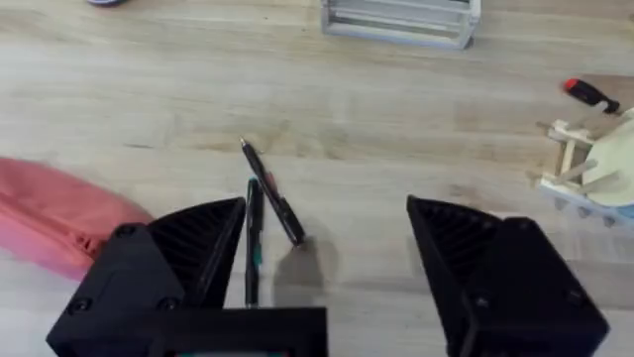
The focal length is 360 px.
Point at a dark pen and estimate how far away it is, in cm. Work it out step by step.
Location: (289, 221)
Edge pixels: (246, 141), (301, 243)
Size in the image = sqrt((301 - 246)^2 + (243 - 141)^2) = 116 px
Actual size ≈ 13.0 cm
Depth = focal length * actual size / size in the image = 360 * 13.0 / 116 = 40.3 cm
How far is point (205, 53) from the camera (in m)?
0.458
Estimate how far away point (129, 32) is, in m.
0.470
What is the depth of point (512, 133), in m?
0.416
